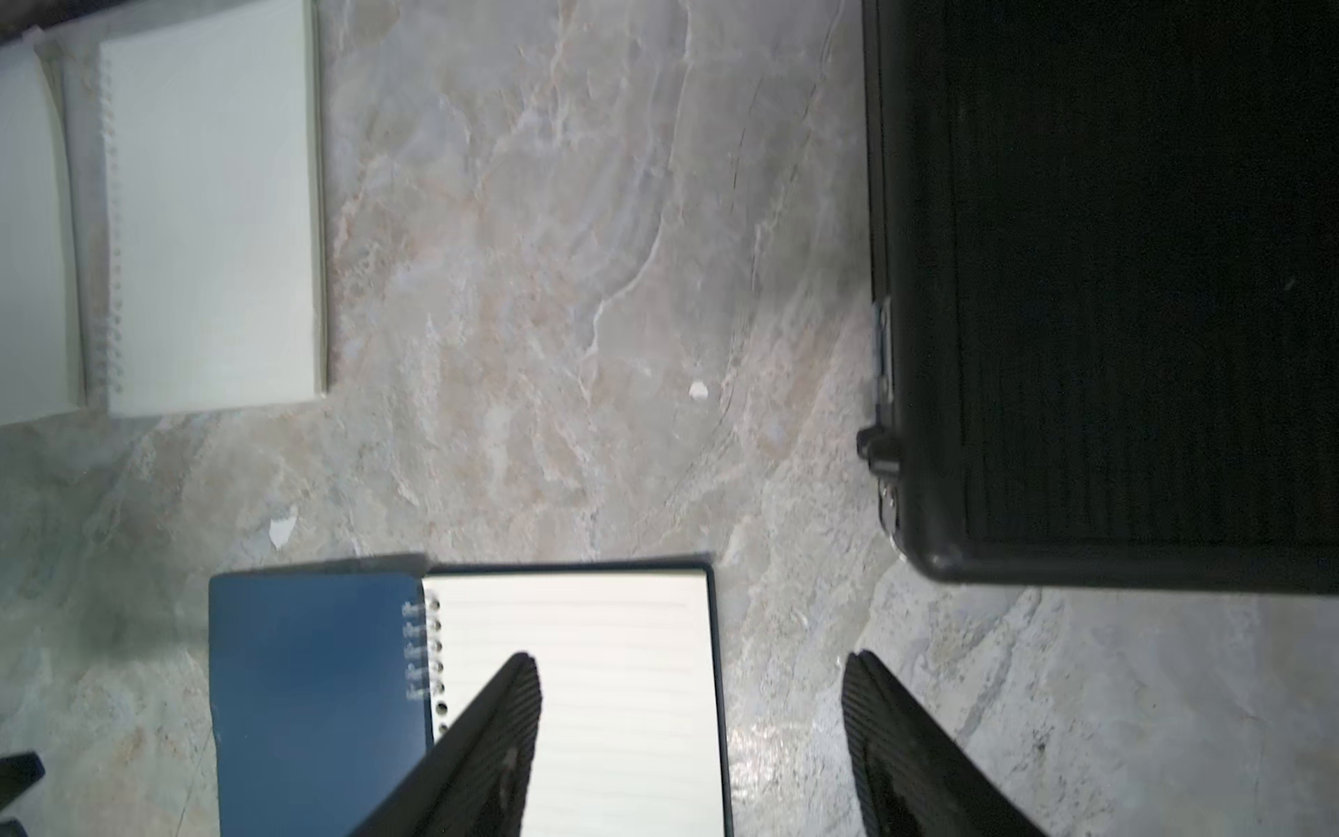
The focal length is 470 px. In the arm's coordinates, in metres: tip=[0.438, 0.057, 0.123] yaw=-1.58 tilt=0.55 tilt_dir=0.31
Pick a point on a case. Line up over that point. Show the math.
Case: at (1123, 289)
Where the gripper would land: (731, 549)
Error right in the image: about 0.117 m
Error up in the image: about 0.087 m
Image right, in the arm's axes = (cos(yaw), sin(yaw)) = (cos(-1.58), sin(-1.58)) = (-0.009, -1.000)
Image up, in the arm's axes = (-sin(yaw), cos(yaw)) = (1.000, -0.009)
Move = error right * image right + error up * image up = 0.117 * (-0.009, -1.000) + 0.087 * (1.000, -0.009) = (0.086, -0.118) m
Target = tip + move = (0.438, 0.057) + (0.086, -0.118) = (0.524, -0.061) m
Length of the move = sqrt(0.086^2 + (-0.118)^2) = 0.146 m
Lined up to begin with (within 0.02 m)? 0.146 >= 0.02, so no
